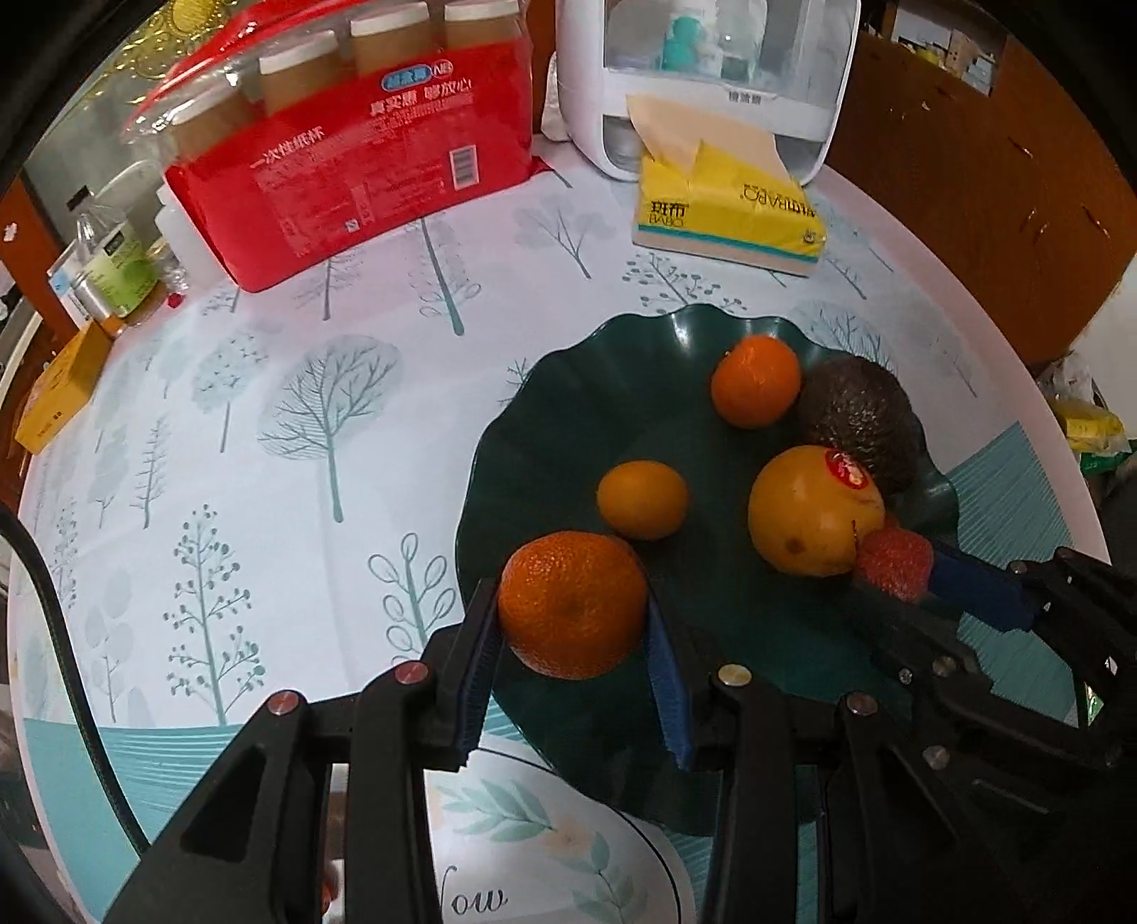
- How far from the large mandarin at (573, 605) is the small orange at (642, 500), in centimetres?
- around 6.9 centimetres
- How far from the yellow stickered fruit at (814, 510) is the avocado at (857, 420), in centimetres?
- around 5.2 centimetres
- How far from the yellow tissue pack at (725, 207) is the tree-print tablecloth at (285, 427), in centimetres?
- around 30.4 centimetres
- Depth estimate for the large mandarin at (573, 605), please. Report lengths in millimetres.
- around 97 millimetres
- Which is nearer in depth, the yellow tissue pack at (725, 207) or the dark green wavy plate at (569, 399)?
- the dark green wavy plate
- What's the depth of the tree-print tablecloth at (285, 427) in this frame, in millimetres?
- around 214 millimetres
